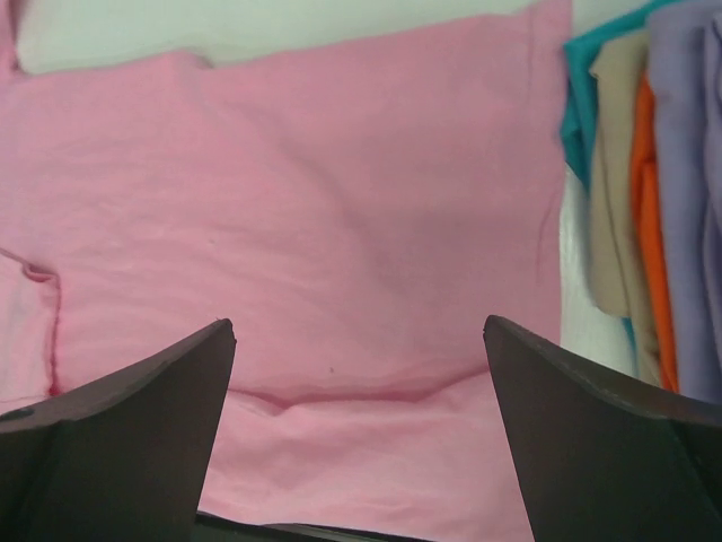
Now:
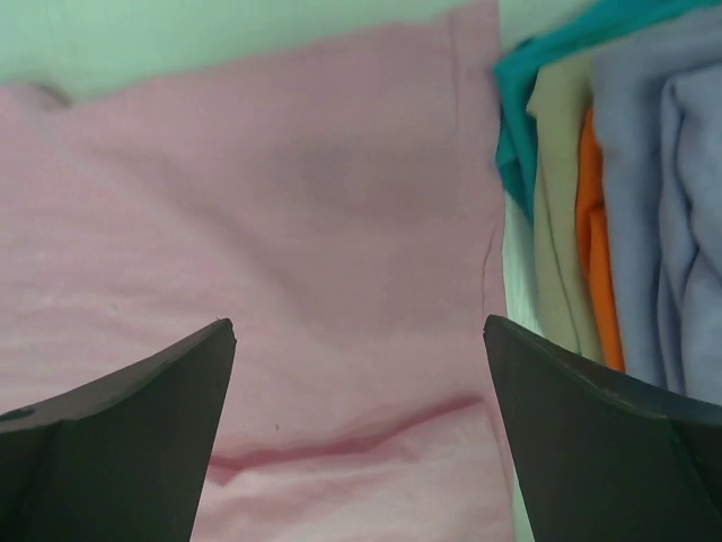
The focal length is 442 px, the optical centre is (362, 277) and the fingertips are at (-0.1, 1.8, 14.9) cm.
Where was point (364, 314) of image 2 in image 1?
[428, 268]
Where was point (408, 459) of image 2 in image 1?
[453, 410]
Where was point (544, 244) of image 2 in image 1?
[599, 201]
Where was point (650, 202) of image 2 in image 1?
[696, 145]
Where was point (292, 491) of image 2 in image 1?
[336, 436]
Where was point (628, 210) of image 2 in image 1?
[677, 151]
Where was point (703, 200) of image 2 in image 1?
out of view
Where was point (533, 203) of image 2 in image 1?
[591, 165]
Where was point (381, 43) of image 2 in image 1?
[470, 30]
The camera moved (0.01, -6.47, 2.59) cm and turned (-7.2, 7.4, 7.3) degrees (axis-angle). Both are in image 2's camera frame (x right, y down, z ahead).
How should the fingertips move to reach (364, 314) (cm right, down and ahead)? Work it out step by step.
Same point in image 1: (428, 268)
Lens distortion: small
Without the rotation = (428, 268) rotated by (7.2, -7.4, -7.3) degrees = (366, 208)
Parallax in y = 208 - 314 = -106 px
Pixels from centre = 208 - 277 = -69 px
Depth = (focal length * move down - pixels from centre * move ahead) / parallax = (442 * (-6.47) - (-69) * 2.59) / (-106) = (-2859.74 - (-178.71)) / (-106) = -2681.03 / (-106) = 25.3 cm
Right of the camera = (x - centre x) * depth / focal length = (364 - 362) * 25.3 / 442 = 0.1 cm
Down from the camera = (y - centre y) * depth / focal length = (314 - 277) * 25.3 / 442 = 2.1 cm
Offset = (right, down, depth) - fingertips = (0.1, 2.1, 25.3) - (-0.1, 1.8, 14.9) = (0.2, 0.3, 10.4) cm
Would closing now pinch that exact spot? no
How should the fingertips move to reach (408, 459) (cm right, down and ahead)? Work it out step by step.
Same point in image 1: (453, 410)
Lens distortion: small
Without the rotation = (453, 410) rotated by (7.2, -7.4, -7.3) degrees = (405, 341)
Parallax in y = 341 - 459 = -118 px
Pixels from centre = 341 - 277 = 64 px
Depth = (focal length * move down - pixels from centre * move ahead) / parallax = (442 * (-6.47) - 64 * 2.59) / (-118) = (-2859.74 - 165.76) / (-118) = -3025.5 / (-118) = 25.6 cm
Right of the camera = (x - centre x) * depth / focal length = (408 - 362) * 25.6 / 442 = 2.7 cm
Down from the camera = (y - centre y) * depth / focal length = (459 - 277) * 25.6 / 442 = 10.5 cm
Offset = (right, down, depth) - fingertips = (2.7, 10.5, 25.6) - (-0.1, 1.8, 14.9) = (2.8, 8.7, 10.7) cm
Would closing now pinch that exact spot? no
